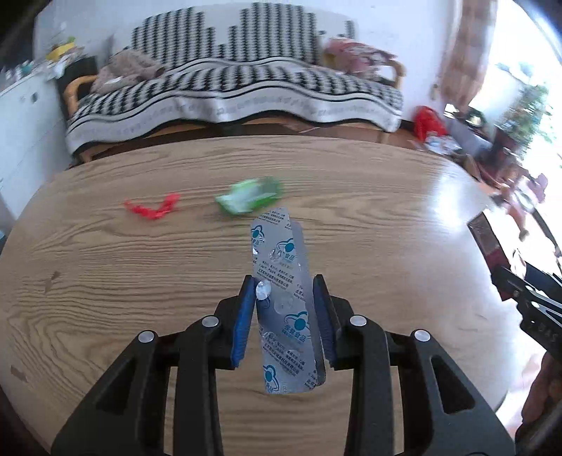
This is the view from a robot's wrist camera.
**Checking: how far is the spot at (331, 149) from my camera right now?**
about 37.7 centimeters

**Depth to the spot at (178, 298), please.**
about 18.0 centimeters

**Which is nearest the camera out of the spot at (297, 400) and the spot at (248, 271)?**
the spot at (297, 400)

